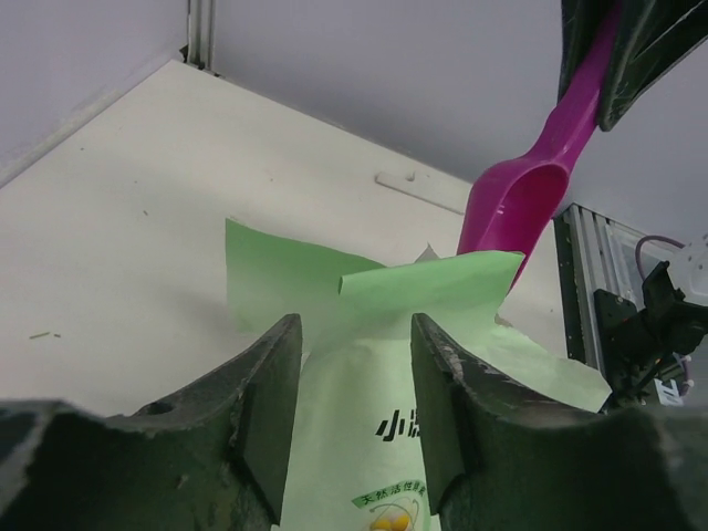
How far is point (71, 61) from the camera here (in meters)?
0.498

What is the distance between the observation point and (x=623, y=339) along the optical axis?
578mm

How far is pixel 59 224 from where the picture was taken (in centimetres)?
45.6

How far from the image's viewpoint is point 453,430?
0.076 meters

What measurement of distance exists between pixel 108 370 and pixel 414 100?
24.01 inches

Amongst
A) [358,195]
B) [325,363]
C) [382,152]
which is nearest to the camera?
[325,363]

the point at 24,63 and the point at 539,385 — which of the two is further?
the point at 24,63

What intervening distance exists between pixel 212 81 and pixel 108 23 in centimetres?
18.1

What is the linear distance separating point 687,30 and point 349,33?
0.541 m

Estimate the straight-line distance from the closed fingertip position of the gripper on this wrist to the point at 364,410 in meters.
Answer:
0.047

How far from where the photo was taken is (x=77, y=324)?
400 mm

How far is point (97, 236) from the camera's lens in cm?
46.3

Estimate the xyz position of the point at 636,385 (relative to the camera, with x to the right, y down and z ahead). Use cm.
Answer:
(36.3, 15.9, 56.2)

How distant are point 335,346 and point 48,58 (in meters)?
0.509

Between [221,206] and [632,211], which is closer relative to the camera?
[221,206]

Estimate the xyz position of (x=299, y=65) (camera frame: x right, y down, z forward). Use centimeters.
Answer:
(-10.7, -34.4, 74.2)

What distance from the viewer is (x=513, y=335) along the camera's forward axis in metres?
0.211

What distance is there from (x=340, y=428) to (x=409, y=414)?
0.029 metres

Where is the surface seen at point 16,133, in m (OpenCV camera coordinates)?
(-0.373, -0.142, 0.461)

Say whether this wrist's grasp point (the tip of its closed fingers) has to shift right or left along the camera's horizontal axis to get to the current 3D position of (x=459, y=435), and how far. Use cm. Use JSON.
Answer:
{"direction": "right", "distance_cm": 1.9}

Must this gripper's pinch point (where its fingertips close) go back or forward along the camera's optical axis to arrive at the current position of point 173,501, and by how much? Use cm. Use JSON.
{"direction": "back", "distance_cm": 9.8}

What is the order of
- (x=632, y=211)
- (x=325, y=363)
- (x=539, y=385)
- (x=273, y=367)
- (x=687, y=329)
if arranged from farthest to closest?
(x=632, y=211) → (x=687, y=329) → (x=539, y=385) → (x=325, y=363) → (x=273, y=367)

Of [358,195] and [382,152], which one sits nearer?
[358,195]

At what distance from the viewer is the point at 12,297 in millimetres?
396

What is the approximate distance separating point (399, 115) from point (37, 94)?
0.526 metres

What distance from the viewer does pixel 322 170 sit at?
645 millimetres

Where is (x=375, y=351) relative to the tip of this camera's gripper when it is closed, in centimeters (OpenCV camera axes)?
(0.8, 1.5, 2.3)
